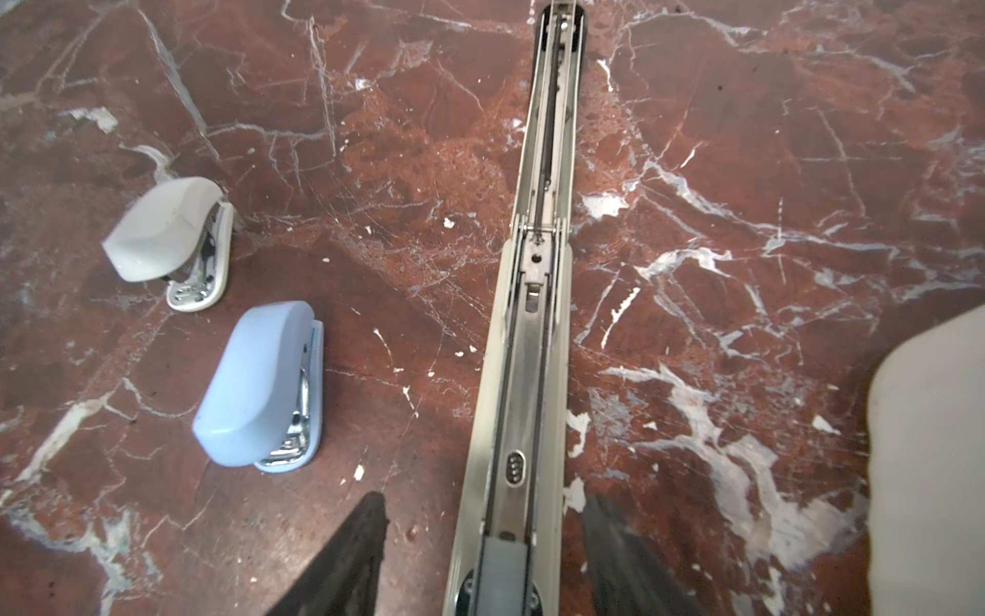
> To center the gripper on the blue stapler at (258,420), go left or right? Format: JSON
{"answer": "left"}
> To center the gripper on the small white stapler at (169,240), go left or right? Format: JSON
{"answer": "left"}
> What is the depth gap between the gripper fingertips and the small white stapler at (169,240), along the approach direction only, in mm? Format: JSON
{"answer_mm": 89}
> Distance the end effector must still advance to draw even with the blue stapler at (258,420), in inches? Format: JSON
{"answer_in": 1.0}
